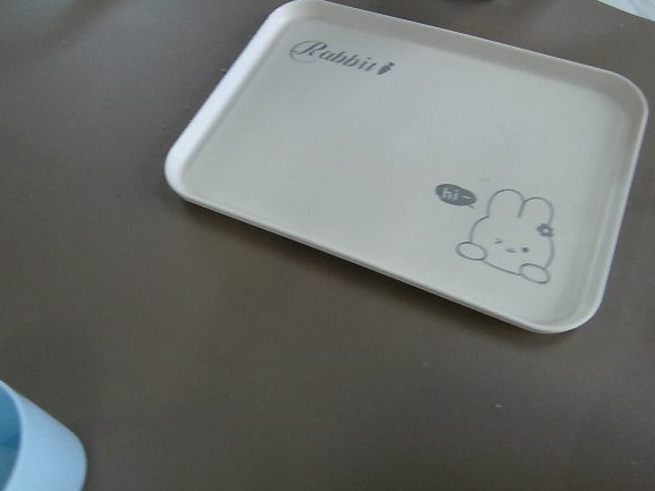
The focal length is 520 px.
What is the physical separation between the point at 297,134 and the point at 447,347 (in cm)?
19.4

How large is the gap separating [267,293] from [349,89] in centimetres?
18.4

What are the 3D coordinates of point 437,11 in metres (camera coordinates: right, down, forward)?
(0.095, -0.203, 0.457)

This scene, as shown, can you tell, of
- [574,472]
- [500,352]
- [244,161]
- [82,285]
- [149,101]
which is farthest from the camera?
[149,101]

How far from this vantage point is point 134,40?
1.525ft

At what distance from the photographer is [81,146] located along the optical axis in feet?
1.343

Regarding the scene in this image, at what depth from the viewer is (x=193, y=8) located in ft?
1.576

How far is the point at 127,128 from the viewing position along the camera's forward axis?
0.416 metres

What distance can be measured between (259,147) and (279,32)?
0.125 metres

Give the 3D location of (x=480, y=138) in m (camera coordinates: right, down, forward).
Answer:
(0.113, -0.079, 0.389)

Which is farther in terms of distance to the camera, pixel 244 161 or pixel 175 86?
pixel 175 86

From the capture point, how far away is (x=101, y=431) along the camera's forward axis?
0.304 meters

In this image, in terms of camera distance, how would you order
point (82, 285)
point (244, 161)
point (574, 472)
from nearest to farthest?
point (574, 472) < point (82, 285) < point (244, 161)

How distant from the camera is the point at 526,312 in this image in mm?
324

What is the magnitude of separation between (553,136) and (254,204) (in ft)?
0.733

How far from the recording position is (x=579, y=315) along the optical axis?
312mm

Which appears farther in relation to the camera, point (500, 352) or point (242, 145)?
point (242, 145)

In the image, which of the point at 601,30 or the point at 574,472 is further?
the point at 601,30

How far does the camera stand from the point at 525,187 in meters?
0.367

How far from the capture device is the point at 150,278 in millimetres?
351

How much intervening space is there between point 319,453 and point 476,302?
0.128 meters

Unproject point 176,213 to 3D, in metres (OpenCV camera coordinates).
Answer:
(-0.108, -0.023, 0.375)
